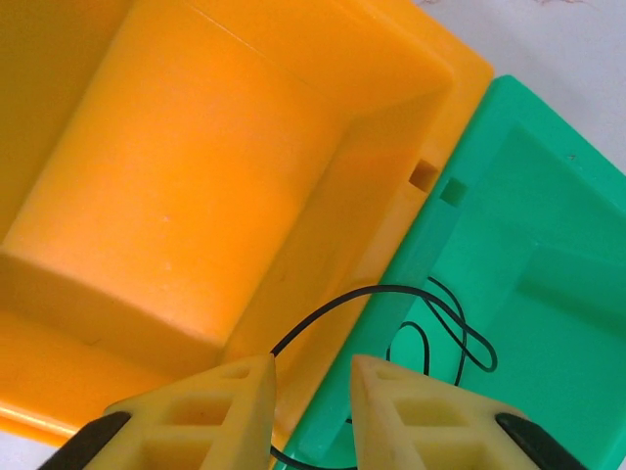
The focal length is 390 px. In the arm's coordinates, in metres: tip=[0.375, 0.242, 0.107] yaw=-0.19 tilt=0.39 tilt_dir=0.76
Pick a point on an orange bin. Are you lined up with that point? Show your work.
Orange bin: at (148, 196)
Going straight down, the gripper lands at: (306, 352)
Error right in the picture ~ -0.051 m
Error up in the picture ~ 0.038 m
Picture right, in the arm's axes = (cos(yaw), sin(yaw)) = (cos(-0.19), sin(-0.19)) = (0.982, -0.189)
Picture up, in the arm's axes = (-sin(yaw), cos(yaw)) = (0.189, 0.982)
Move = error right * picture right + error up * picture up = -0.051 * (0.982, -0.189) + 0.038 * (0.189, 0.982) = (-0.043, 0.047) m
Goal = tip + move = (0.375, 0.242) + (-0.043, 0.047) = (0.332, 0.289) m
Distance to move = sqrt((-0.043)**2 + 0.047**2) = 0.064 m
Lined up (within 0.02 m)? 0.064 >= 0.02, so no
